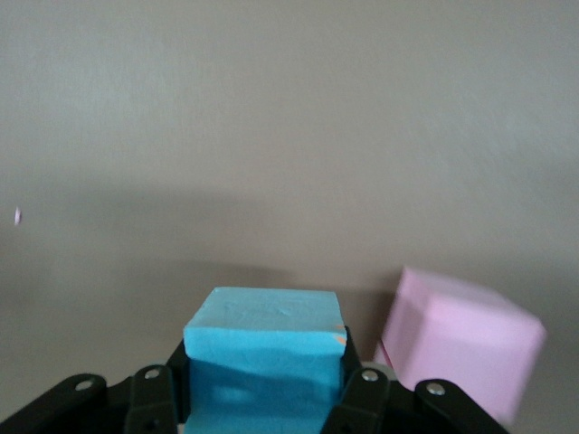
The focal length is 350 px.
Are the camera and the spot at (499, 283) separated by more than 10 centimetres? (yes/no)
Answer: yes
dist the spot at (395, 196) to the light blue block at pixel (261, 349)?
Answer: 15.8 centimetres
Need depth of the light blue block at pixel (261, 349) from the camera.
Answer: 12.1 centimetres
